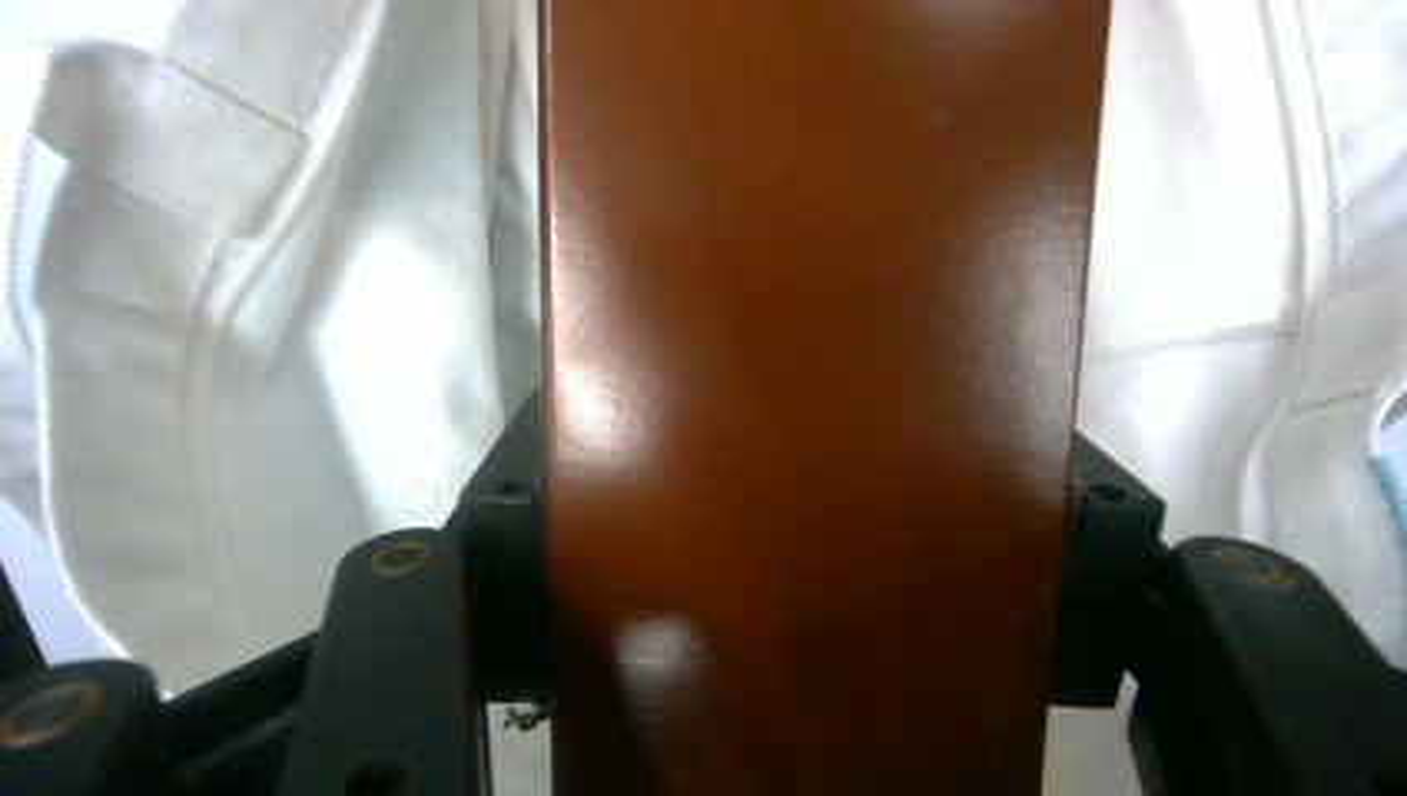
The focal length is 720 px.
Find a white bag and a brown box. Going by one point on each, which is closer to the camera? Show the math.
White bag: pixel (250, 333), depth ≈ 15.6 cm
Brown box: pixel (814, 363), depth ≈ 7.0 cm
Comparison: 7.0 < 15.6
Closer: brown box
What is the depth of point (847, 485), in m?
0.071
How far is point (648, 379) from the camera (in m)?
0.070
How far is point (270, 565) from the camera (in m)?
0.159
